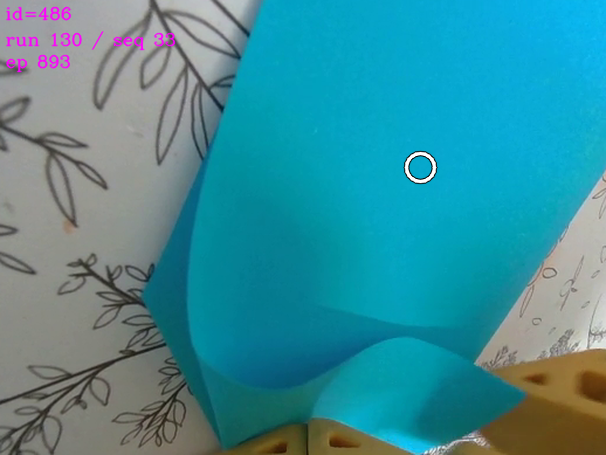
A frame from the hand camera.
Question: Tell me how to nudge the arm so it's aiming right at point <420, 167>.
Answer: 0.019 m to the right / 0.054 m up

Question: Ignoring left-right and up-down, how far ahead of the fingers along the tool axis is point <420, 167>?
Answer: 0.008 m

